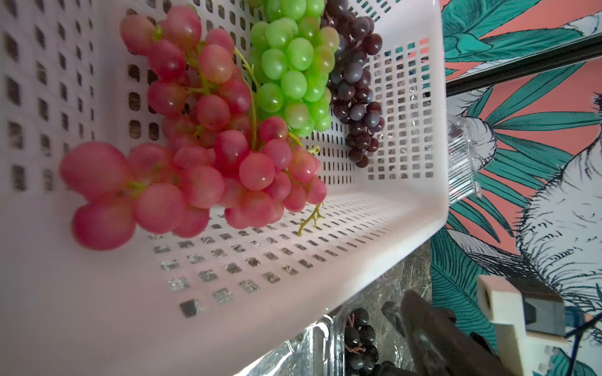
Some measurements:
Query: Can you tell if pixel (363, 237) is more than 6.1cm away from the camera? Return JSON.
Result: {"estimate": true}
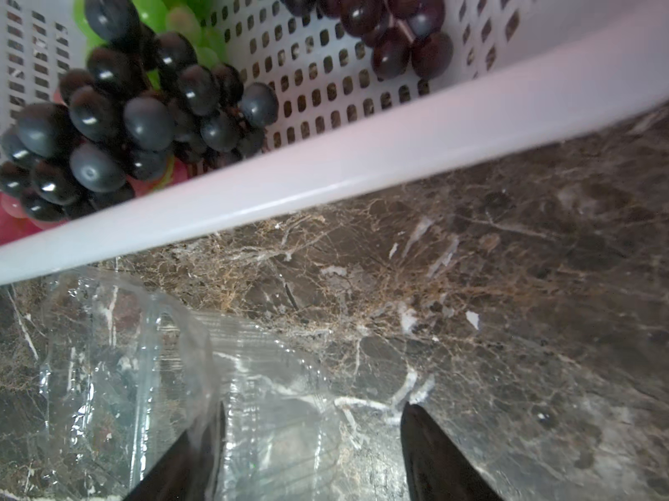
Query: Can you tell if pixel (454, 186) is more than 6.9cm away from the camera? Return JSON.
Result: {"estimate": true}
